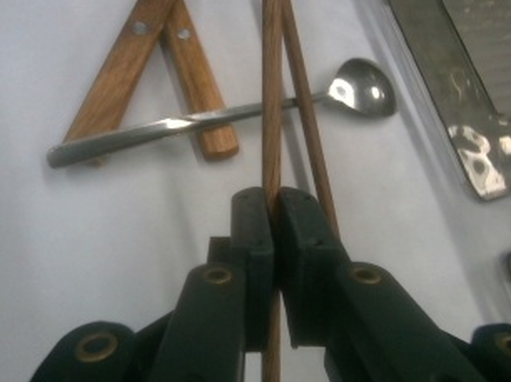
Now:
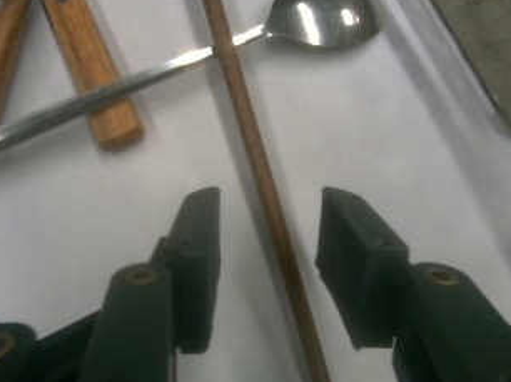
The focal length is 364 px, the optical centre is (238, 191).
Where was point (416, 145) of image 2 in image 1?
[417, 196]
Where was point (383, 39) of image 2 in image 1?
[398, 117]
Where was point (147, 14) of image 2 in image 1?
[239, 61]
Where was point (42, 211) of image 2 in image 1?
[150, 199]
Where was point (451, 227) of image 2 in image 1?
[437, 256]
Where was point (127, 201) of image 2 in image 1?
[218, 202]
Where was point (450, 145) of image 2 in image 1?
[437, 199]
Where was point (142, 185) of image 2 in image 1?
[230, 192]
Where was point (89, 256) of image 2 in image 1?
[186, 241]
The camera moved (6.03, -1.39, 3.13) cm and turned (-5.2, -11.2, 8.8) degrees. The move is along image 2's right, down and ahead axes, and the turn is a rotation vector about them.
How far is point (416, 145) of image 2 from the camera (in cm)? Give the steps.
In image 1: (417, 196)
Lens distortion: small
Without the rotation = (417, 196) rotated by (5.2, 11.2, -8.8) degrees = (513, 124)
Disparity in x = 513 - 416 = 97 px
Pixels from centre = 513 - 238 = 275 px
Depth = (focal length * move right - pixels from centre * move ahead) / disparity = (364 * 6.03 - 275 * 3.13) / 97 = (2194.92 - 860.75) / 97 = 1334.17 / 97 = 13.8 cm
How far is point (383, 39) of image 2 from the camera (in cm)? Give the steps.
In image 1: (398, 117)
Lens distortion: small
Without the rotation = (398, 117) rotated by (5.2, 11.2, -8.8) degrees = (479, 38)
Disparity in x = 479 - 383 = 96 px
Pixels from centre = 479 - 238 = 241 px
Depth = (focal length * move right - pixels from centre * move ahead) / disparity = (364 * 6.03 - 241 * 3.13) / 96 = (2194.92 - 754.33) / 96 = 1440.59 / 96 = 15.0 cm
